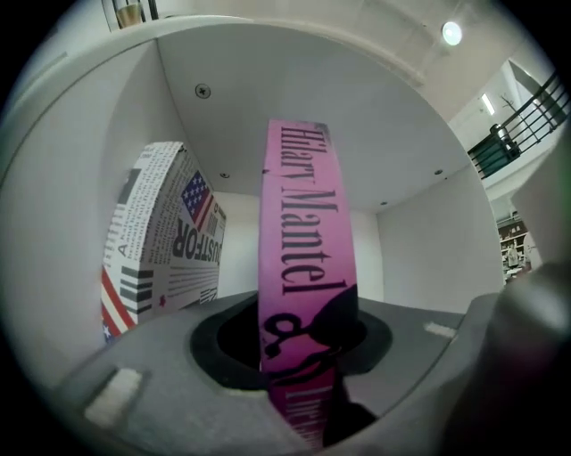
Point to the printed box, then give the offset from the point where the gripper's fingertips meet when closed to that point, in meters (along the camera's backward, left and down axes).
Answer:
(165, 249), offset (0.037, 0.091, -0.037)

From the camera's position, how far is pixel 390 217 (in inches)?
10.44

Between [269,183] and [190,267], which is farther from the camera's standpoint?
[190,267]

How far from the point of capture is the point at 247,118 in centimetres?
10.8

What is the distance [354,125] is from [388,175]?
0.356ft

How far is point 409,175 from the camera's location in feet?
0.523

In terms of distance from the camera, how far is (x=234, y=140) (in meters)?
0.133

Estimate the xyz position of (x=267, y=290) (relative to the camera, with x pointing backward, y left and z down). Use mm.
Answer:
(-62, 10, 32)

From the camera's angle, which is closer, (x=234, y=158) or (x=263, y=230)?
(x=263, y=230)

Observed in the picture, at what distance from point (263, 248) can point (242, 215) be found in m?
0.192

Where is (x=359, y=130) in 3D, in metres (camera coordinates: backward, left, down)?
(-0.112, -0.075, -0.099)

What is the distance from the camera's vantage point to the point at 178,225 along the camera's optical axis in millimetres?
89

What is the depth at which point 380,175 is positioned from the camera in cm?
17.2

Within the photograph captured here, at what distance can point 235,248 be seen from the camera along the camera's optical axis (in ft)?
0.742

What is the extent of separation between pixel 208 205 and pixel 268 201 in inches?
4.43

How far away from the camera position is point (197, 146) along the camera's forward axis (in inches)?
5.28

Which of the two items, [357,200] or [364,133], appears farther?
[357,200]

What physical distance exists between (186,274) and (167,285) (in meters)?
0.031
